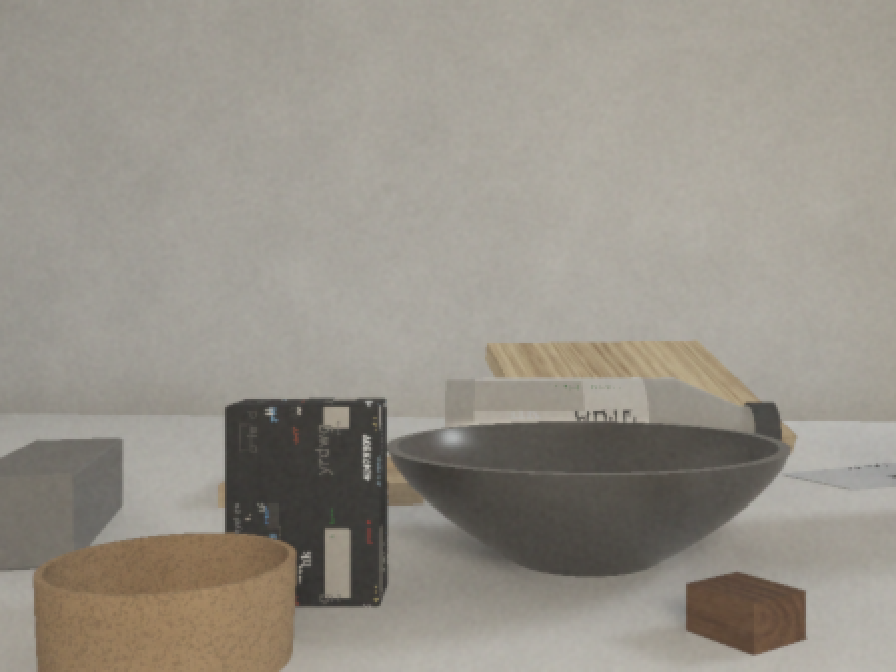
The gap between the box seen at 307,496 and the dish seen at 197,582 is 1 cm.
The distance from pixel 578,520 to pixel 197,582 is 11 cm.
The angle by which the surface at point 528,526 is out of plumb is 48 degrees.
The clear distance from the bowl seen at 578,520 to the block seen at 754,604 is 2 cm.
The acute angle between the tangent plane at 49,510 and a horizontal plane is 90 degrees.
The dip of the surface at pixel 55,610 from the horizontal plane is 88 degrees.
